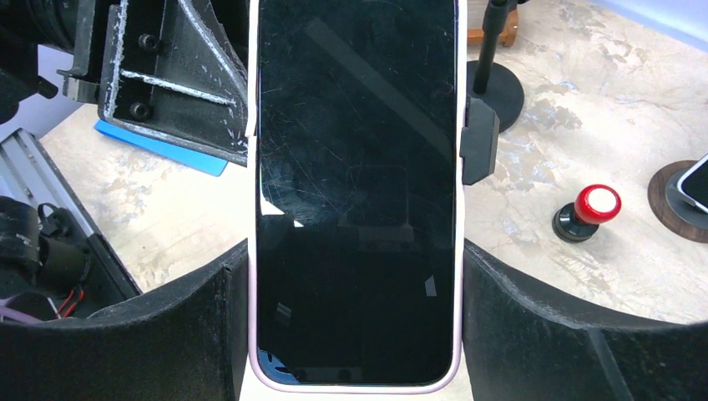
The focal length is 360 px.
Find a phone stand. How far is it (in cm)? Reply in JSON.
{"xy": [685, 219], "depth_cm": 36.9}
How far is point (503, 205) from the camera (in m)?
0.415
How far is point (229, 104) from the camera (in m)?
0.152
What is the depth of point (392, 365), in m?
0.124
